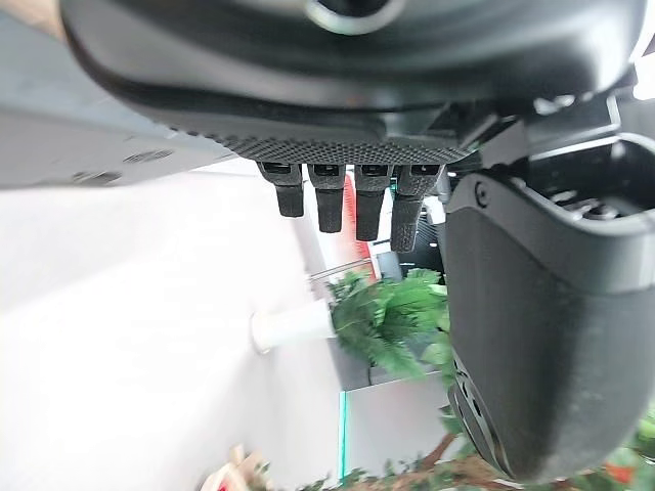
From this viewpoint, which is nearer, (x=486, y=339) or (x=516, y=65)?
(x=516, y=65)

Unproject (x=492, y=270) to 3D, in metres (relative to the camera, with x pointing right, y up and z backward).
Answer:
(0.035, -0.003, -0.072)

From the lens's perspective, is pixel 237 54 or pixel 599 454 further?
pixel 599 454

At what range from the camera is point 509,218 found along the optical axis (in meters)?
0.063

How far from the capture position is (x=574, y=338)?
58 millimetres

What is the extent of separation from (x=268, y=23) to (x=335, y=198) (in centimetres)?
12.8

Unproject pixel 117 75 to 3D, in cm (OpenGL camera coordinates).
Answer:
(-3.7, 3.0, -5.1)

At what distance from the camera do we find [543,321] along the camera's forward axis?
0.202ft

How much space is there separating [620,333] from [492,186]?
0.114 ft

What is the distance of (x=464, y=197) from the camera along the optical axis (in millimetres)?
76

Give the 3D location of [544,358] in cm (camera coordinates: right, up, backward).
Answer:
(4.2, -2.1, -6.4)

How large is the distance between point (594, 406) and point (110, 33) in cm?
10.8

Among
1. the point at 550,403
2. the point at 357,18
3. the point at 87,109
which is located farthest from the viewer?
the point at 87,109

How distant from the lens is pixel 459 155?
6.5 cm

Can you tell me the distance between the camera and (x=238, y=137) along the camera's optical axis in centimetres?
6.4

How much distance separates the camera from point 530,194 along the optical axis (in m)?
0.056

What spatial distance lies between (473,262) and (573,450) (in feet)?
0.156

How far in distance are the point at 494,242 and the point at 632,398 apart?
4.1 centimetres

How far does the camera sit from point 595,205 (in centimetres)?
5.3

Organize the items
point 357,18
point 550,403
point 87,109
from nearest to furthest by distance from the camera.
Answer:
1. point 357,18
2. point 550,403
3. point 87,109

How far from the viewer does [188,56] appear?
4.7 centimetres

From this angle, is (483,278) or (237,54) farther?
(483,278)

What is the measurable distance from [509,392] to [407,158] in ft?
0.209
